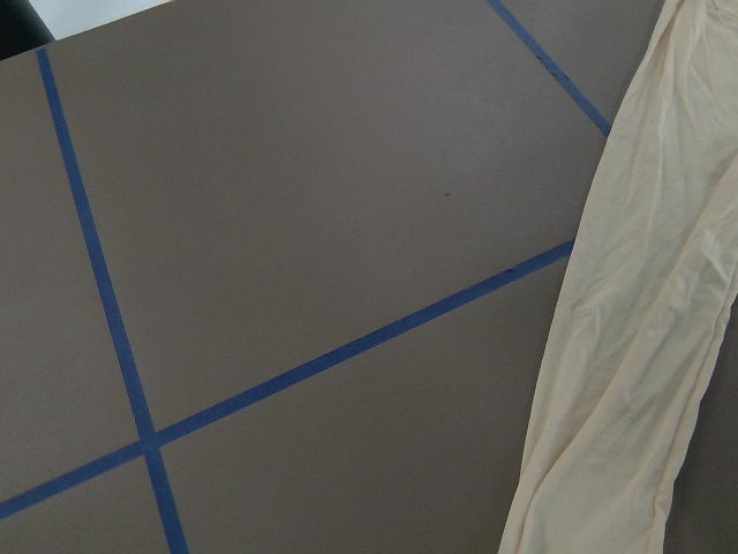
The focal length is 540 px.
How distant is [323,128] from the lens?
0.445m

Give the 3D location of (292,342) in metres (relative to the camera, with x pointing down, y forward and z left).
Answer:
(0.042, 0.366, 0.053)

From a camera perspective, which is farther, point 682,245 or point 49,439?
point 682,245

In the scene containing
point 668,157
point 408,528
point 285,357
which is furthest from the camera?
point 668,157

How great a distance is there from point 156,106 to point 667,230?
0.423m

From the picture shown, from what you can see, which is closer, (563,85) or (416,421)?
(416,421)

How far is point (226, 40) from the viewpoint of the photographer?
495mm

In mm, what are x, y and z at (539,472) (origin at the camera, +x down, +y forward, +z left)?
(112, 313, -99)

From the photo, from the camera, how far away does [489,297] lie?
37.3cm

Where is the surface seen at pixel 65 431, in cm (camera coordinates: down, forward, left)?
(9.8, 34.7, 19.7)

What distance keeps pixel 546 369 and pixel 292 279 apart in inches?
7.24

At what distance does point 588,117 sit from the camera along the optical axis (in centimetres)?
43.7

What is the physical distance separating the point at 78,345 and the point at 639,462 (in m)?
0.371

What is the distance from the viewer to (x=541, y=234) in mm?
392

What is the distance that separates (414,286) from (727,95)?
0.310m

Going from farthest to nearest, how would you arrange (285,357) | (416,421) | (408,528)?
(285,357), (416,421), (408,528)

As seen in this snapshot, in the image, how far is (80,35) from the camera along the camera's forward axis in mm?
509

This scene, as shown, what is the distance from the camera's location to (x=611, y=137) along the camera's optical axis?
42.3cm

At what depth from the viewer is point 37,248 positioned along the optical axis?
409 millimetres

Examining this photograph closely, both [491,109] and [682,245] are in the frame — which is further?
[491,109]

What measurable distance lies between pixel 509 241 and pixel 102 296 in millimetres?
299

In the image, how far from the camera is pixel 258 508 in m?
0.322

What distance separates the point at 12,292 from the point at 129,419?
14.2 cm
